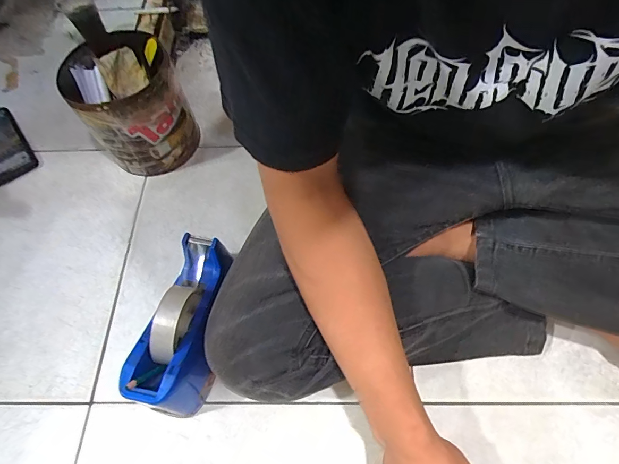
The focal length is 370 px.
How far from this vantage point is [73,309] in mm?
510

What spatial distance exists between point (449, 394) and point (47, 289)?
22.09 inches

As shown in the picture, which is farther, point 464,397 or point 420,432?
point 464,397

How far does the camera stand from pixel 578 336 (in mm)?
479

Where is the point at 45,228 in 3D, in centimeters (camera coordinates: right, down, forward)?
(-40.2, -0.5, 57.0)

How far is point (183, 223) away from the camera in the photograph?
570 mm

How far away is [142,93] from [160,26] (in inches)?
8.65

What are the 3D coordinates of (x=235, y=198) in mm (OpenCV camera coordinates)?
(-119, -53, 599)

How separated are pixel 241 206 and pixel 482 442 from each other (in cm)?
44.7

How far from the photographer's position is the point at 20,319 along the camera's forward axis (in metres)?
0.507

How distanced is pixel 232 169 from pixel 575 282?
19.18 inches

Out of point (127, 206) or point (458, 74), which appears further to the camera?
point (127, 206)

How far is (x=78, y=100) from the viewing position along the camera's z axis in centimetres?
48.4

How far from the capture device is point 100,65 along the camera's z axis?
49.4 centimetres

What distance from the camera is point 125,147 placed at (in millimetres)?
546

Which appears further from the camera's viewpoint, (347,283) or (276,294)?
(276,294)

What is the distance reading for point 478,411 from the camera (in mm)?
440

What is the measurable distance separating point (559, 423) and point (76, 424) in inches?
22.29

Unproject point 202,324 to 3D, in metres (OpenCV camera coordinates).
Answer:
(-0.116, 0.101, 0.407)

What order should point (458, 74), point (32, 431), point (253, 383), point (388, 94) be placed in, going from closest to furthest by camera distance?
point (458, 74) → point (388, 94) → point (253, 383) → point (32, 431)

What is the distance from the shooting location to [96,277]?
0.539 m

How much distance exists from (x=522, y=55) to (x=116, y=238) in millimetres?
553

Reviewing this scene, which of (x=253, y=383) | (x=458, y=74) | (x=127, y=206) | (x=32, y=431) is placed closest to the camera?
(x=458, y=74)
